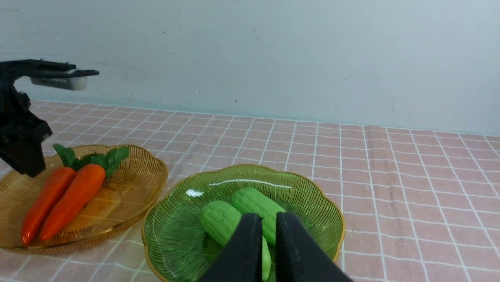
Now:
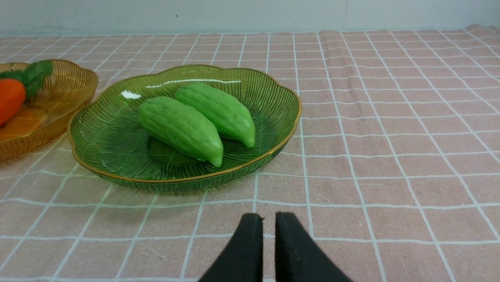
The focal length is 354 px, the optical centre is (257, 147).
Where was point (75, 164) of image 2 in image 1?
[143, 260]
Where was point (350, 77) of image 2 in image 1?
[392, 186]
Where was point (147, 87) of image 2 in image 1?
[209, 184]
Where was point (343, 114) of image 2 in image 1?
[383, 230]
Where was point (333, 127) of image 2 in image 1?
[373, 245]
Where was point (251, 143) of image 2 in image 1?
hidden
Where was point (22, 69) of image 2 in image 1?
[104, 154]
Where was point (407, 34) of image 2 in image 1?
[451, 138]
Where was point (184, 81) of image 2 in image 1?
[240, 180]
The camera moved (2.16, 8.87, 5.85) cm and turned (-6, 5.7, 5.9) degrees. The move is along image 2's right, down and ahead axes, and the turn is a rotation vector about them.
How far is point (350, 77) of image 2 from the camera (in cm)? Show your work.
Same point in image 1: (392, 186)
Lens distortion: small
With the camera's turn undone = (392, 186) rotated by (6, -5.7, -5.9) degrees = (354, 136)
Disparity in y = 136 - 77 = 59 px
Pixels from centre = 136 - 147 = -11 px
Depth = (focal length * move down - pixels from centre * move ahead) / disparity = (354 * 8.87 - (-11) * 5.85) / 59 = (3139.98 - (-64.35)) / 59 = 3204.33 / 59 = 54.3 cm
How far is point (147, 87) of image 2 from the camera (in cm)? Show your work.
Same point in image 1: (209, 184)
Lens distortion: small
With the camera's turn undone = (209, 184) rotated by (6, -5.7, -5.9) degrees = (175, 154)
Disparity in y = 154 - 87 = 67 px
Pixels from centre = 154 - 147 = 7 px
Depth = (focal length * move down - pixels from centre * move ahead) / disparity = (354 * 8.87 - 7 * 5.85) / 67 = (3139.98 - 40.95) / 67 = 3099.03 / 67 = 46.3 cm
